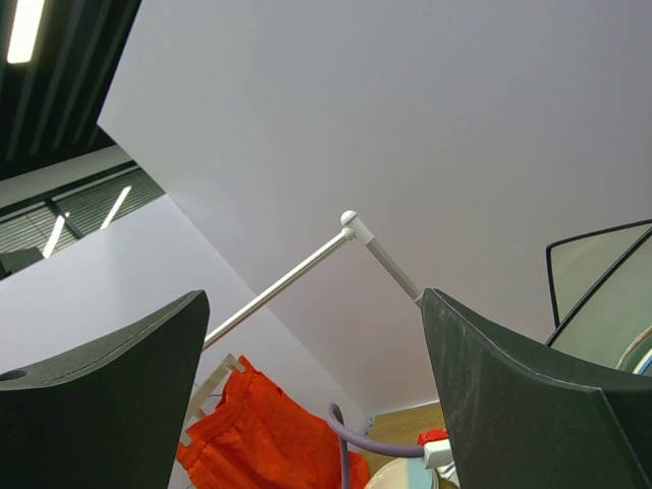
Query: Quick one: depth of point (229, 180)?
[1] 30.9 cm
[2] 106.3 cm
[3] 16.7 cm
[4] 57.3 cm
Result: [2]
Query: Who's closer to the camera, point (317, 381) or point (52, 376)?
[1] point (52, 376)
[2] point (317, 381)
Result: [1]
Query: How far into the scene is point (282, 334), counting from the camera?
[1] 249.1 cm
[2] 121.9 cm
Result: [2]
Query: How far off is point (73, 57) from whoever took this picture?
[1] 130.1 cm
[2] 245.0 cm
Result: [2]
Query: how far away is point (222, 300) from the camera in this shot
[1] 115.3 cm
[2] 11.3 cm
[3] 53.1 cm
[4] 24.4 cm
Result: [1]
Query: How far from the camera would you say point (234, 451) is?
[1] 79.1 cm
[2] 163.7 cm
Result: [1]
